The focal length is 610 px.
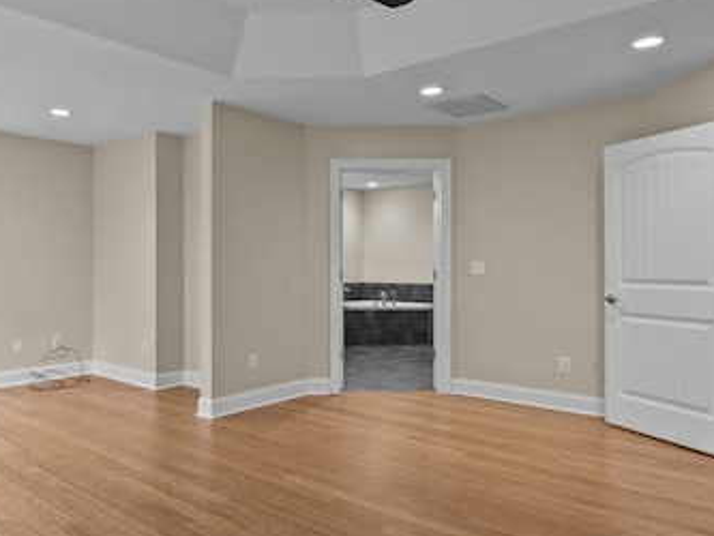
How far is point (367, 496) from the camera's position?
10.4 feet

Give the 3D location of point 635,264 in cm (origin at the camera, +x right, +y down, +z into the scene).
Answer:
(185, -3, 464)

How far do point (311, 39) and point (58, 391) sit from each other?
3.80 meters

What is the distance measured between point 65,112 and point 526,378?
14.5ft

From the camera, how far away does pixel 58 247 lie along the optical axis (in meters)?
5.79

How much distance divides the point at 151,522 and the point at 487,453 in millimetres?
2170

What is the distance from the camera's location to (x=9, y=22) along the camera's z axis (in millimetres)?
2886

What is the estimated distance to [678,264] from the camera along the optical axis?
4381 mm

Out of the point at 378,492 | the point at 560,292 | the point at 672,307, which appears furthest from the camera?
the point at 560,292

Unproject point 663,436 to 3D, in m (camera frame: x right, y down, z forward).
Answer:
(1.93, 1.09, 4.46)

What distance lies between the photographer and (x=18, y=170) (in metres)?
5.43

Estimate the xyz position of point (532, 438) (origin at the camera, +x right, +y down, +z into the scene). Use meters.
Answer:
(1.12, 1.13, 4.42)

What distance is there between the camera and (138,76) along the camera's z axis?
151 inches

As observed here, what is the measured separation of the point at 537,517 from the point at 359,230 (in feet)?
24.7

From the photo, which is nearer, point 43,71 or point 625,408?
point 43,71

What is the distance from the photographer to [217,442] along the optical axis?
394cm

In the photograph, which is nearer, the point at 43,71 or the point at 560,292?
the point at 43,71

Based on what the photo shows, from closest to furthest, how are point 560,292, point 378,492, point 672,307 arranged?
point 378,492, point 672,307, point 560,292

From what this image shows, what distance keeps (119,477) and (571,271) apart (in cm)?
382

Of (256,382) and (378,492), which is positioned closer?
(378,492)

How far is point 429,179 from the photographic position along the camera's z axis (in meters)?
9.37

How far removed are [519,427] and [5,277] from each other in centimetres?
464

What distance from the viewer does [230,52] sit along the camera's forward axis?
3838 millimetres
